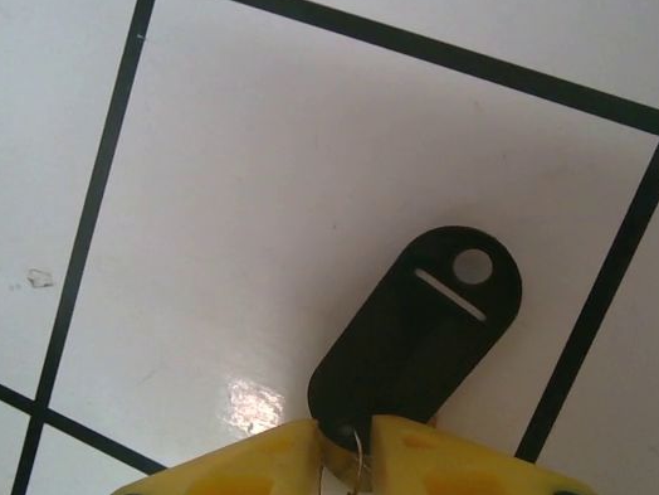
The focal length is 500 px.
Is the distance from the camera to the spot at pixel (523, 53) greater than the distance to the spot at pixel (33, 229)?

no

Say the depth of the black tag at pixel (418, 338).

roughly 9.0 cm

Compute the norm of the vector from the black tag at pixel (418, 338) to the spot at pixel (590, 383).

roughly 3.2 cm

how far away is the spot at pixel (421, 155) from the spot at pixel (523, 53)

roughly 2.4 cm

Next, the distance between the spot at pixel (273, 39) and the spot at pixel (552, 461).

roughly 9.4 cm

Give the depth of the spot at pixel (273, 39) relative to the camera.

roughly 9.4 cm

